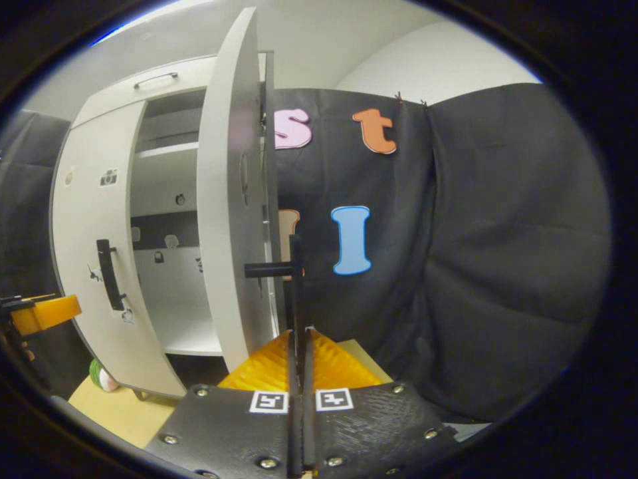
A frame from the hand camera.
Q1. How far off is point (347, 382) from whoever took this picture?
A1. roughly 74 millimeters

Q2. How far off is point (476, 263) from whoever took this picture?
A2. roughly 706 millimeters

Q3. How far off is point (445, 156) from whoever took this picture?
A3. roughly 848 millimeters

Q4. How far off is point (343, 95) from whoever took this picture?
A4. roughly 843 millimeters

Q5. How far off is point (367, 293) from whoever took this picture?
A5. roughly 954 millimeters

